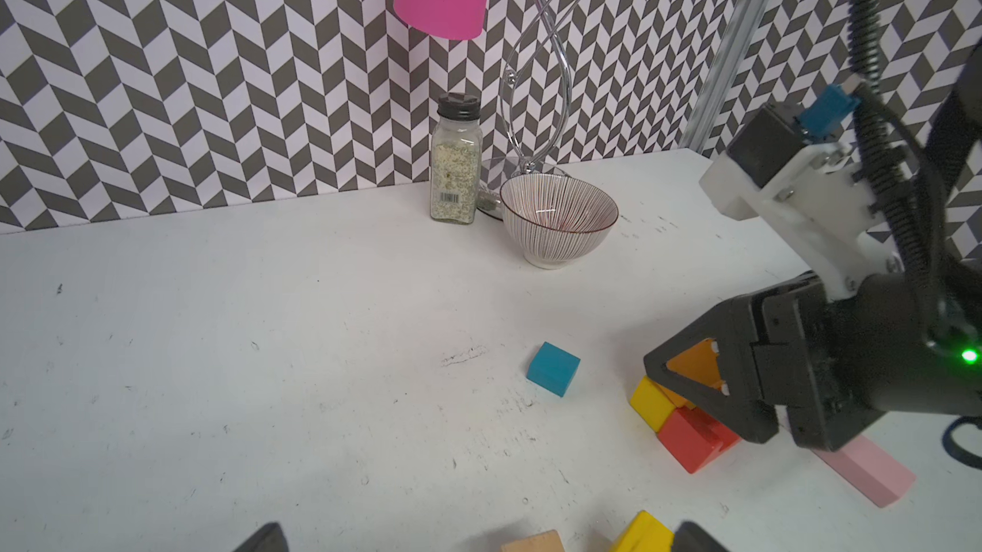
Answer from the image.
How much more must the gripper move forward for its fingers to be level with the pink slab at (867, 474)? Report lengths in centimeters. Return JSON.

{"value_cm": 11.6}

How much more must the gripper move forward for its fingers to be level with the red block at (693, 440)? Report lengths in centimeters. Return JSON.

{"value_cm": 12.4}

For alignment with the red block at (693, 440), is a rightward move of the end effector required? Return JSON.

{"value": true}

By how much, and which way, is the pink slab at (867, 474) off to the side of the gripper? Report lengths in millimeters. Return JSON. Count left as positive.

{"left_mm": -254}

